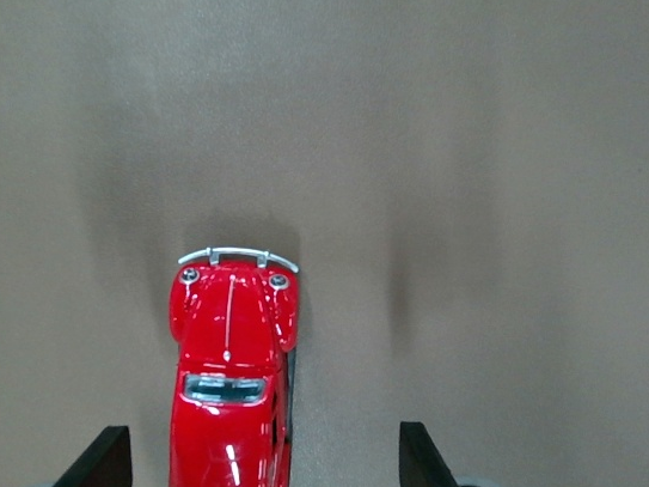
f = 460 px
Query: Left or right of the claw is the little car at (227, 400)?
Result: left
